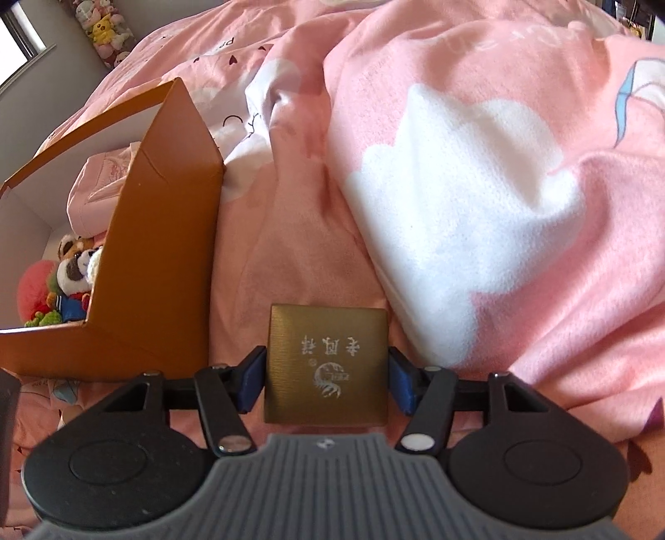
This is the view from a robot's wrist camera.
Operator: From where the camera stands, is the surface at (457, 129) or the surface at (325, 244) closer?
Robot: surface at (457, 129)
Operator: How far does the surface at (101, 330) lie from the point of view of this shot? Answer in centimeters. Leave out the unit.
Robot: 10.8
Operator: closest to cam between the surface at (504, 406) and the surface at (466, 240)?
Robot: surface at (504, 406)
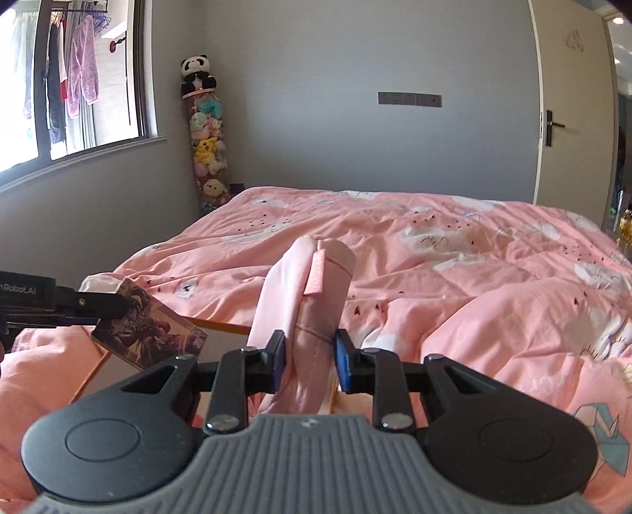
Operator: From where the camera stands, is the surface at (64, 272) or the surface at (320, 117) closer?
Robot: surface at (64, 272)
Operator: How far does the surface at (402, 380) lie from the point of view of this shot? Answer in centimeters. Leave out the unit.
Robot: 7.7
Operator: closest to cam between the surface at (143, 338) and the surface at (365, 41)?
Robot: surface at (143, 338)
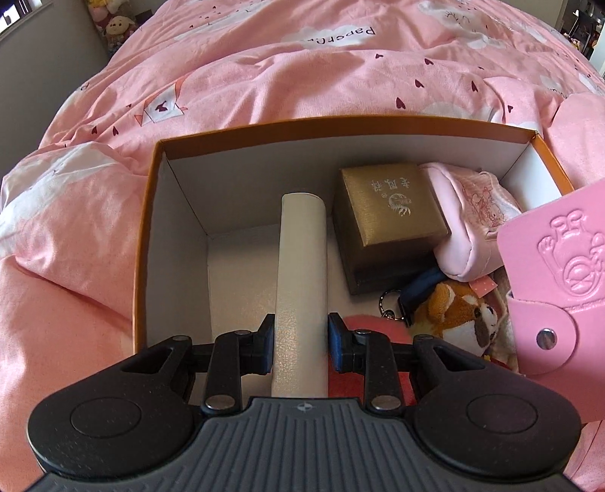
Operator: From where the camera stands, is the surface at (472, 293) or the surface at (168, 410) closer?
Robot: surface at (168, 410)
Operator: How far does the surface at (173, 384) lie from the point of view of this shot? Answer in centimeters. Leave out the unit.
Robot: 6.6
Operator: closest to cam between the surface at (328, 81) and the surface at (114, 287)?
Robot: surface at (114, 287)
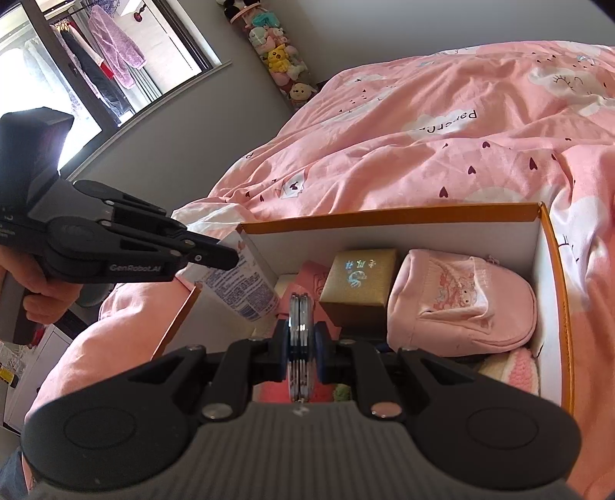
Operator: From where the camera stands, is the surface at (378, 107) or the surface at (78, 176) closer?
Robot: surface at (378, 107)
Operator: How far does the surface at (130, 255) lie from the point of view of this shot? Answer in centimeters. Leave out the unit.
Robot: 13.7
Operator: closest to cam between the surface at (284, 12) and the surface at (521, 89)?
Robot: surface at (521, 89)
